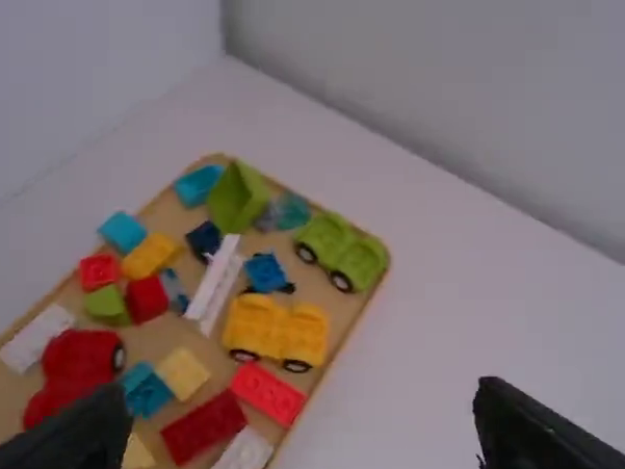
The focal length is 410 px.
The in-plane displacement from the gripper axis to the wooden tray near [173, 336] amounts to 12.4 cm to the left and 17.1 cm down.
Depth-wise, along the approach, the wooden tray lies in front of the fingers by 24.5 cm.
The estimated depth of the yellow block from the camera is 41.2 cm.
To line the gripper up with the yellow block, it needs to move 15.3 cm to the left.
